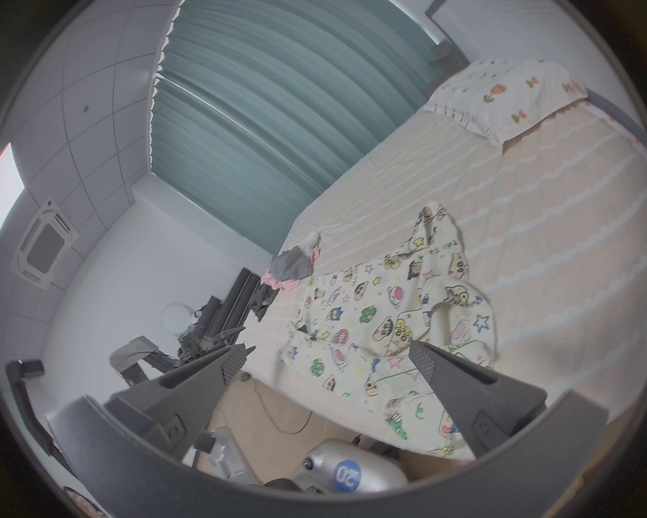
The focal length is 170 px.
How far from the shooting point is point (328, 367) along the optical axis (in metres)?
0.356

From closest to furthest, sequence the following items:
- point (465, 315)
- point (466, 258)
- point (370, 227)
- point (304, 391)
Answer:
point (465, 315)
point (466, 258)
point (304, 391)
point (370, 227)

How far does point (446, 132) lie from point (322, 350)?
2.681 ft

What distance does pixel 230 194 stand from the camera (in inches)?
82.14

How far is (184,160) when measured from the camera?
1739mm

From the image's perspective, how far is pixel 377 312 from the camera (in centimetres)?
35.5

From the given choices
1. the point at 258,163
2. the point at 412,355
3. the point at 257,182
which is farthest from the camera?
the point at 257,182

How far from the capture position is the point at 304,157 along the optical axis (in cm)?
155.5

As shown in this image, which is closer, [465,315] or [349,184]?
[465,315]

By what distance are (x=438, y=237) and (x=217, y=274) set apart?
112.65 inches

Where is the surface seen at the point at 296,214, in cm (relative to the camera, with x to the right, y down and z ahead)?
(-34.2, -56.5, 215.5)

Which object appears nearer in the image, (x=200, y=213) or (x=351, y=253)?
(x=351, y=253)

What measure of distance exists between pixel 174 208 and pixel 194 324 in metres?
1.790

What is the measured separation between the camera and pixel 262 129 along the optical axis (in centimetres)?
139.1

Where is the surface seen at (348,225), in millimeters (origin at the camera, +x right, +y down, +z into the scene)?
(106, -138, 706)

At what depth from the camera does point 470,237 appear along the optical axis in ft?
0.860

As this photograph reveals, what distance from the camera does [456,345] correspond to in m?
0.196

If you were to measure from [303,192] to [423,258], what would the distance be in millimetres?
1784

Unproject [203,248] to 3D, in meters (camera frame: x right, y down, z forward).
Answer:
(-1.853, -0.171, 2.374)

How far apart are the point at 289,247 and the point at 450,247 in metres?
1.162

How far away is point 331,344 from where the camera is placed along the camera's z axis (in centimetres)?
38.4

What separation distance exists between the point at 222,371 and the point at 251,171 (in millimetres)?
2154

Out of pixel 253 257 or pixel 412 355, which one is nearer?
pixel 412 355
